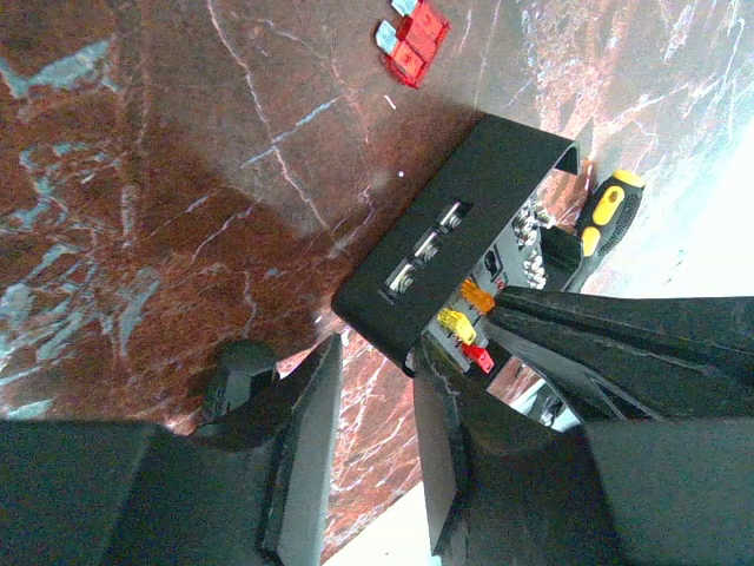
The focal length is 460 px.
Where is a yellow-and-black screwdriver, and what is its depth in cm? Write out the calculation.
Position in the image: (608, 212)
Opposite edges: (579, 219), (619, 242)
Span in the image = √((619 − 579)² + (242 − 219)²) = 46 px
True span ≈ 2.5 cm
Depth = focal length × true span / span in the image = 460 × 2.5 / 46 = 25.0 cm
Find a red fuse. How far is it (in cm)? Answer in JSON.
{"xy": [475, 353], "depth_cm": 17.6}
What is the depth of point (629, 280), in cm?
46.5
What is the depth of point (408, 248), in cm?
14.2
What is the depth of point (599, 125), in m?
0.23
